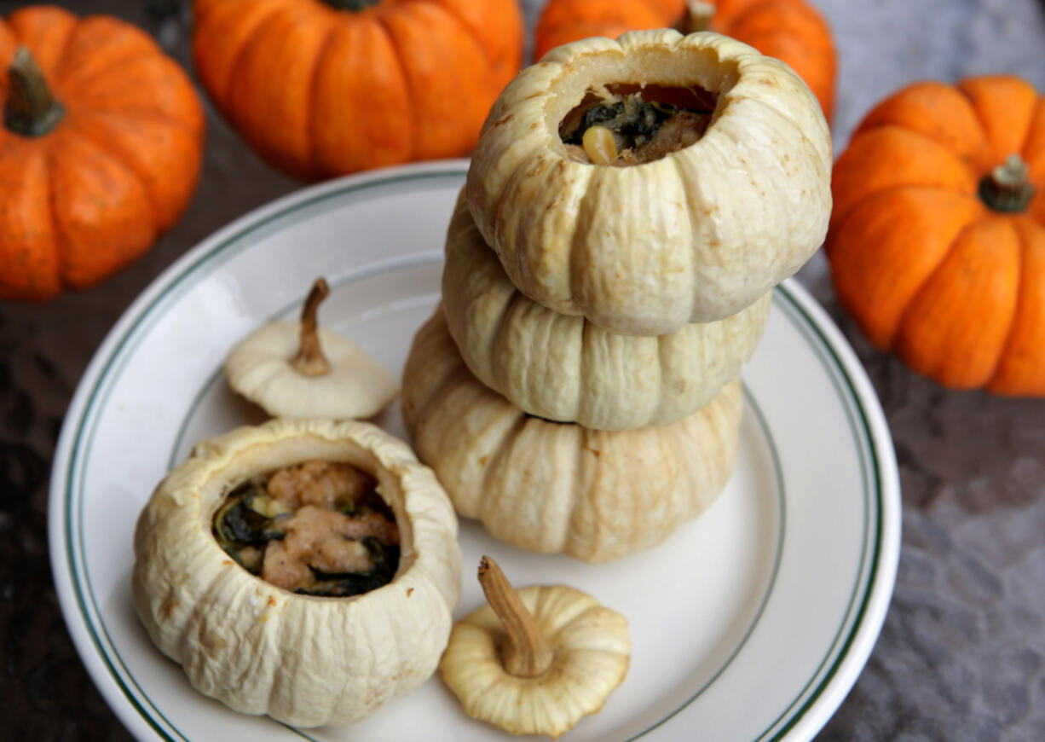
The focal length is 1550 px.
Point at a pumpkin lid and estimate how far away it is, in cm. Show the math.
Location: (308, 370)
Endpoints: (231, 351), (396, 389)
Size in pixels = √((396 − 231)² + (389 − 351)²) = 169 px
True size ≈ 5.1 cm
Depth = focal length × true size / size in pixels = 1550 × 5.1 / 169 = 46.8 cm
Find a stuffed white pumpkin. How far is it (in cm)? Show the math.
Location: (661, 190)
Endpoints: (467, 194), (831, 162)
Size in pixels = √((831 − 467)² + (194 − 162)²) = 365 px
True size ≈ 8.7 cm
Depth = focal length × true size / size in pixels = 1550 × 8.7 / 365 = 36.9 cm
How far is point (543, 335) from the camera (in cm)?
39.5
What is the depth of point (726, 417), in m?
0.448
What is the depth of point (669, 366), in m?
0.400
